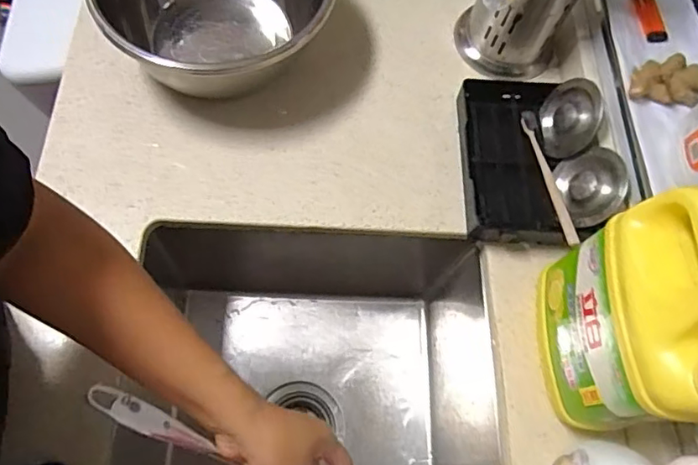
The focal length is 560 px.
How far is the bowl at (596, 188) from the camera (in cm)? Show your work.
Endpoints: (569, 159), (600, 226)
True span ~ 7.4 cm
Apparent span = sqrt((600 - 569)**2 + (226 - 159)**2) = 74 px
Distance = focal length * true span / apparent span = 560 * 7.4 / 74 = 56.0 cm
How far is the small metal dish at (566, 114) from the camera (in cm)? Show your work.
Endpoints: (571, 79), (571, 159)
True span ~ 8.5 cm
Apparent span = 159 - 79 = 80 px
Distance = focal length * true span / apparent span = 560 * 8.5 / 80 = 59.5 cm
